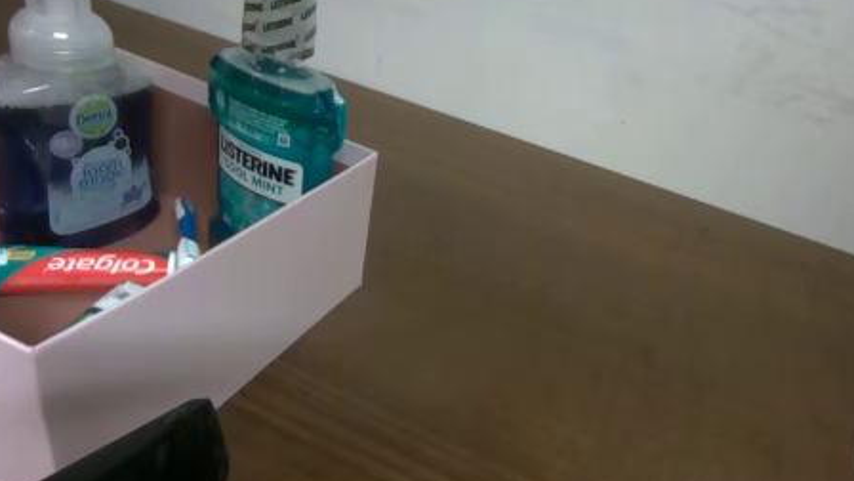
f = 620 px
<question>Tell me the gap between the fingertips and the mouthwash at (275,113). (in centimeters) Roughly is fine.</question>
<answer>24cm</answer>
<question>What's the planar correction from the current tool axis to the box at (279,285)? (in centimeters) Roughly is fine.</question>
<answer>left 12cm, down 9cm</answer>
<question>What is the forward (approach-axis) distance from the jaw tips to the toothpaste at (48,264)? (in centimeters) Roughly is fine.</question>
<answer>20cm</answer>
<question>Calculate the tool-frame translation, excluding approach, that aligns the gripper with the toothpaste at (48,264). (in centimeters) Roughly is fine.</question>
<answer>left 24cm, down 9cm</answer>
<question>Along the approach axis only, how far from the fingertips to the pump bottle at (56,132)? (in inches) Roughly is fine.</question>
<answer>9in</answer>
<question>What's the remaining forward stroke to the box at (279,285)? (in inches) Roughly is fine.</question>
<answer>7in</answer>
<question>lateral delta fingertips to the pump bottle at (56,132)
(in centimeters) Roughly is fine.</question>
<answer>left 24cm</answer>
